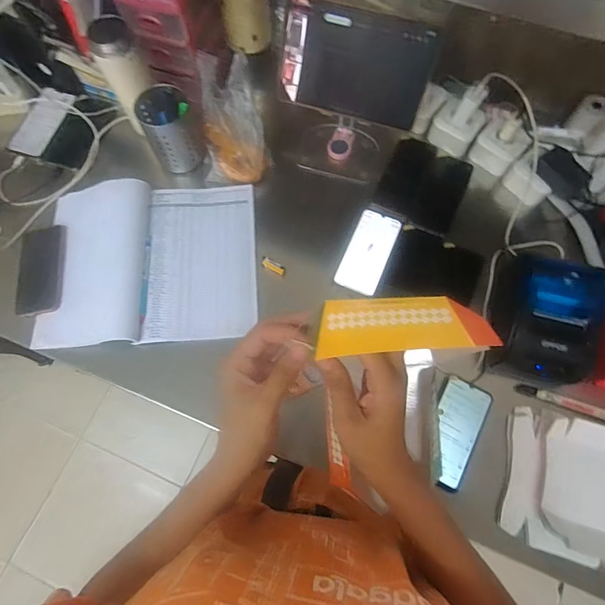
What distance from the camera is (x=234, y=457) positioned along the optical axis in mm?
309

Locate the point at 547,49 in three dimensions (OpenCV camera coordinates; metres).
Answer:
(0.458, -0.473, 0.740)

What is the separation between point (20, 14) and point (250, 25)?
1.306 ft

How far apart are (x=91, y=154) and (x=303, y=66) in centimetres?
44.1

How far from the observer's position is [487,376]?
0.640 metres

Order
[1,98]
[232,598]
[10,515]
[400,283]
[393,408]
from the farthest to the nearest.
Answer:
1. [10,515]
2. [1,98]
3. [400,283]
4. [393,408]
5. [232,598]

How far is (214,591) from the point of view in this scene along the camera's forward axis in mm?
237

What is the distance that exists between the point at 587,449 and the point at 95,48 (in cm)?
98.3

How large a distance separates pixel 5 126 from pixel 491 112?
96.6 cm

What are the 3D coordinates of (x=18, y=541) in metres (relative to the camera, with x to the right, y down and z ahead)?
(-0.858, 0.722, 1.193)

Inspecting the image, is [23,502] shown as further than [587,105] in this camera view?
Yes

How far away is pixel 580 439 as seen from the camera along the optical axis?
576mm

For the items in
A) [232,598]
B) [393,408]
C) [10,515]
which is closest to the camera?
[232,598]

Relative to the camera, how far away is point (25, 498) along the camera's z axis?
4.109 feet

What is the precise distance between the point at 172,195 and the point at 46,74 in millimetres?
358

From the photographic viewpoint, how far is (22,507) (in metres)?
1.244

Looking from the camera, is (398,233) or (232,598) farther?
(398,233)

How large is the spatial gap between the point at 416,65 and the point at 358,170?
195 millimetres

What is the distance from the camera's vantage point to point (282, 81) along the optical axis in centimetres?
71.3

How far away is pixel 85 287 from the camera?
2.221 feet

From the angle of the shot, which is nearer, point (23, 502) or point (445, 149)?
point (445, 149)

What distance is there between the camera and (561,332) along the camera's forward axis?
1.929 feet

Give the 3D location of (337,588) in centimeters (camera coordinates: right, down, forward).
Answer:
(2.3, 18.4, 25.4)
